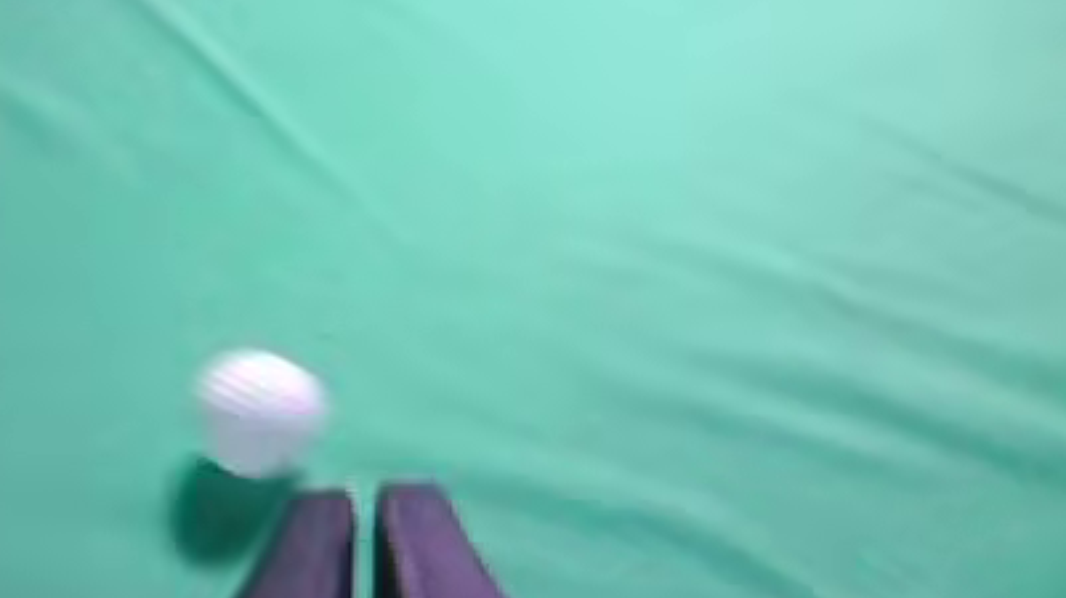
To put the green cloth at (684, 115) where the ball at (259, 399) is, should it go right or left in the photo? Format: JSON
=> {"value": "left"}
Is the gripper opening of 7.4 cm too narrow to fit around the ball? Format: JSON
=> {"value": false}
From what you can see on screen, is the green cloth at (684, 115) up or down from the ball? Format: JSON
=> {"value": "up"}
